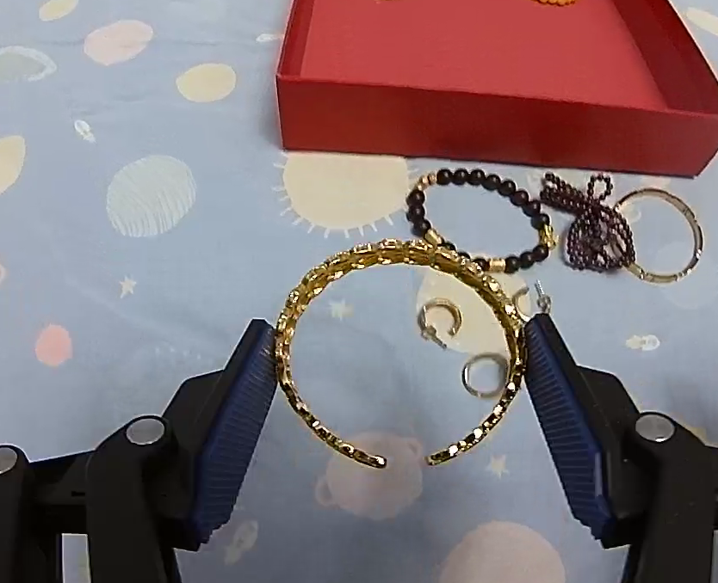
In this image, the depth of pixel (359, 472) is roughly 193 millimetres.
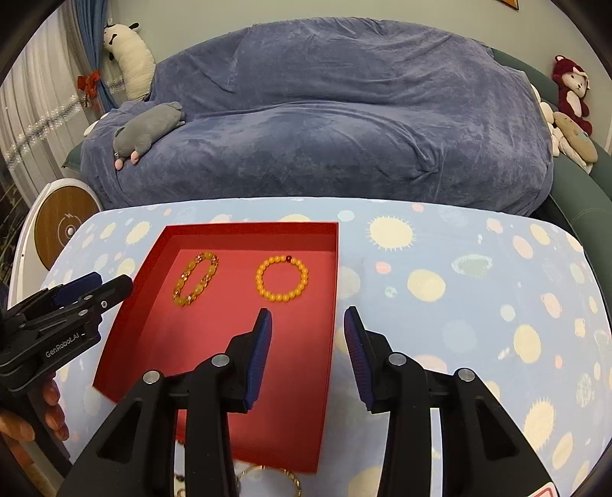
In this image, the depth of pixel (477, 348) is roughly 190 millimetres.
